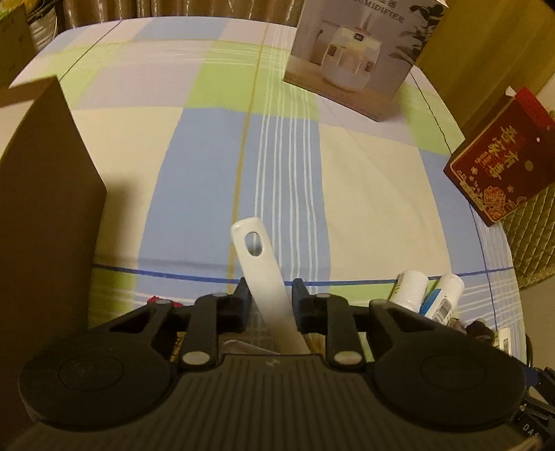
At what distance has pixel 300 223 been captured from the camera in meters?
0.213

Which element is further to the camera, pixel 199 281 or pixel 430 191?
pixel 430 191

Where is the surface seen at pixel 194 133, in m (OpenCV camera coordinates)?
(-0.080, -0.089, 0.230)

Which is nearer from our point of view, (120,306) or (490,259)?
(120,306)

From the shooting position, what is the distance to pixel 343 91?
0.272 meters

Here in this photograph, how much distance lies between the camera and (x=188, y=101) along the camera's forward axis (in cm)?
24.7

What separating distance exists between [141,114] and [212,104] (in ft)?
0.255

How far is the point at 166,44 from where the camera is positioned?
29.3cm

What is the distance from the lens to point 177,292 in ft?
0.555

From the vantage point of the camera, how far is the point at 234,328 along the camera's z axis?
0.310ft

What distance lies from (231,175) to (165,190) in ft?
0.193

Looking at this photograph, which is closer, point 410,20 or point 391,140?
point 410,20

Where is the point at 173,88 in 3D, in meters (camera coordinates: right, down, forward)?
(-0.119, -0.158, 0.252)

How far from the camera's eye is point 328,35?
214 mm

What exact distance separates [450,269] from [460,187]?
122 millimetres

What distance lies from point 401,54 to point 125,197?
0.298 meters

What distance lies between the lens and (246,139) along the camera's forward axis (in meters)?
0.239

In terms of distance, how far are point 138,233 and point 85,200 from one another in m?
0.050

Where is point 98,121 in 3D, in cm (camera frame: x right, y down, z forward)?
(-19.1, -11.0, 21.2)

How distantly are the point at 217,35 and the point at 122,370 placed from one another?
0.441 m

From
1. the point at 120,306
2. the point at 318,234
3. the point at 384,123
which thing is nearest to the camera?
the point at 120,306

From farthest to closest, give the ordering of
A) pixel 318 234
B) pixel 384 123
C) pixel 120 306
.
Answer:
1. pixel 384 123
2. pixel 318 234
3. pixel 120 306

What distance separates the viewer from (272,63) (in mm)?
309
